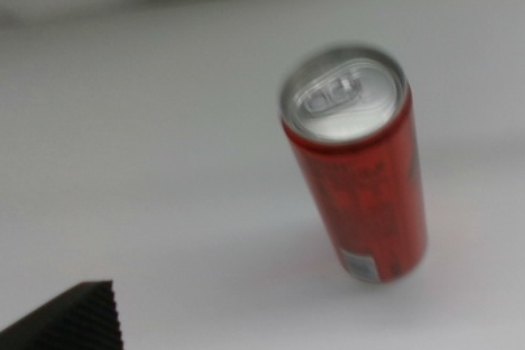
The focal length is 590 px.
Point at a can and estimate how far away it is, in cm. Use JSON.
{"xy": [348, 94], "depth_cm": 24.1}
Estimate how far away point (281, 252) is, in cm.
38.2
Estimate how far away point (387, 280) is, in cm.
32.8
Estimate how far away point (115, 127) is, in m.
0.466
